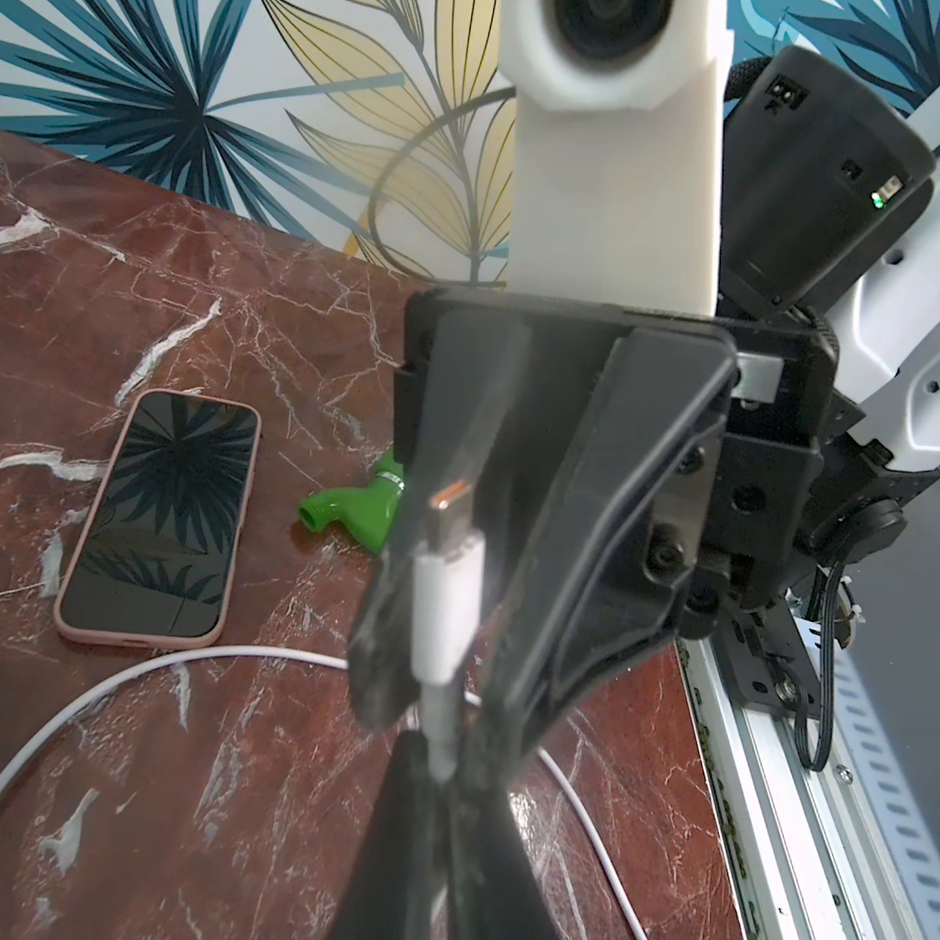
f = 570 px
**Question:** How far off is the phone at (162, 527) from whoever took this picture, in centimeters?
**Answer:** About 30.1 centimeters

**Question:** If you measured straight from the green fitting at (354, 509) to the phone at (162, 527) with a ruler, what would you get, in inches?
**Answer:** About 4.0 inches

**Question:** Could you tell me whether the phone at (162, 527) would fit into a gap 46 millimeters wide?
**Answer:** No

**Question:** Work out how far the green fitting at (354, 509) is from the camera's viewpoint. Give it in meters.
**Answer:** About 0.337 meters

